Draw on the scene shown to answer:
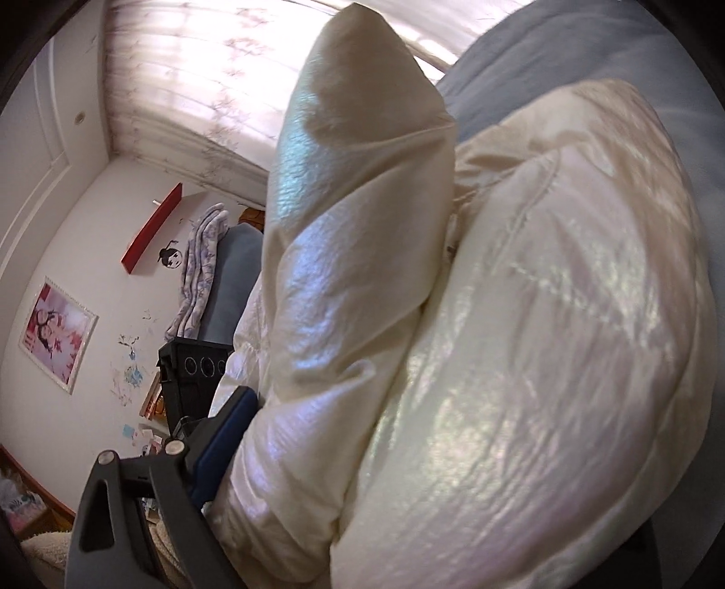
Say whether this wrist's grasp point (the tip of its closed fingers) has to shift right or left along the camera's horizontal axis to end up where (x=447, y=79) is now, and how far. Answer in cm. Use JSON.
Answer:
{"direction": "right", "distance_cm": 25.9}

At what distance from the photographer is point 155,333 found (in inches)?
53.14

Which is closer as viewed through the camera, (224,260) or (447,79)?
(447,79)

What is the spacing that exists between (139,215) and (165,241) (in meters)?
0.30

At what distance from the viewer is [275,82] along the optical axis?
93.7cm

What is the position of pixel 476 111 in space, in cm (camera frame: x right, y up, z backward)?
(19.6, 34.9, -36.1)

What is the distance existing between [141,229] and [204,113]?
839mm

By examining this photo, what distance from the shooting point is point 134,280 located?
1349 millimetres

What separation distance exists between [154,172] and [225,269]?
1.50m

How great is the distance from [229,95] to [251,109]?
0.16 m

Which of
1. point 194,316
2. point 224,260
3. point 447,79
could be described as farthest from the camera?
point 224,260

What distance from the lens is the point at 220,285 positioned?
100.1 cm

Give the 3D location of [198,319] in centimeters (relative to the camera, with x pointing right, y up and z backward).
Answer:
(-63.3, -2.8, -93.2)

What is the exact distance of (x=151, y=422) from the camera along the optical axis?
1.16 metres

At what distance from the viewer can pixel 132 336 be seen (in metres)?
1.26

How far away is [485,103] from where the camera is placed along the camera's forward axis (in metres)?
0.34

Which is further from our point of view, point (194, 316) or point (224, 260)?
point (224, 260)

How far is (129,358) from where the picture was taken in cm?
121.1

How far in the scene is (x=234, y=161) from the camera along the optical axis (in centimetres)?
140.6

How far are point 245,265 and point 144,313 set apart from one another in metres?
0.94

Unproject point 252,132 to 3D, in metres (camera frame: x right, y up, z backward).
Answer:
(-0.625, 1.008, -1.224)

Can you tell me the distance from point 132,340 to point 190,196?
1137 mm

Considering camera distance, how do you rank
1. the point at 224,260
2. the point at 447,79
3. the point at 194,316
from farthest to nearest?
the point at 224,260
the point at 194,316
the point at 447,79

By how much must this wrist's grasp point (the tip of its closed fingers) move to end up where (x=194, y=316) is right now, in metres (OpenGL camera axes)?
(-0.641, 0.019, -0.781)

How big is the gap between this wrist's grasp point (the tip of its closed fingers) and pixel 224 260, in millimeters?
1093
